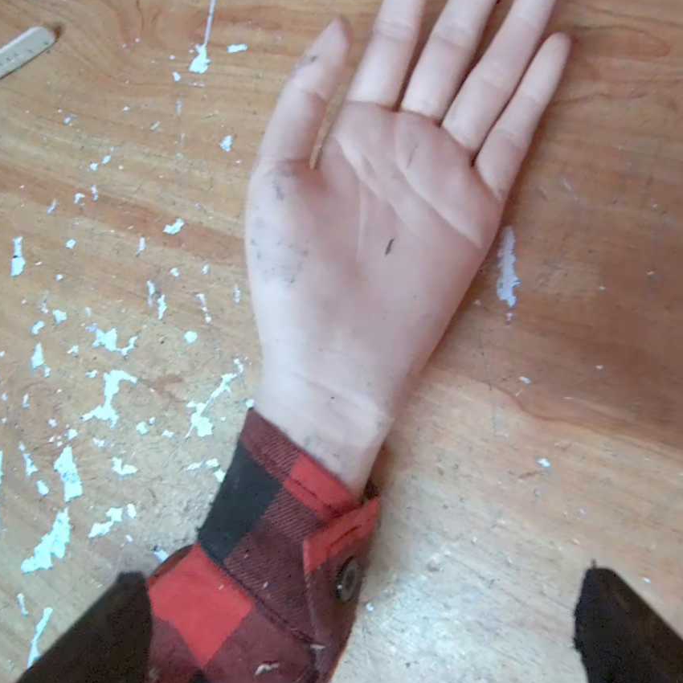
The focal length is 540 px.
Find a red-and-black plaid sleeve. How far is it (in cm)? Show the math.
Position in the image: (255, 593)
Opposite edges: (151, 578), (331, 674)
Size in pixels = √((331 − 151)² + (674 − 578)²) = 204 px
Actual size ≈ 6.4 cm
Depth = focal length × actual size ÷ size in pixels = 540 × 6.4 ÷ 204 = 16.9 cm
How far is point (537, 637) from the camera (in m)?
0.185
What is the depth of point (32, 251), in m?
0.289
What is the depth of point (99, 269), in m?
0.271
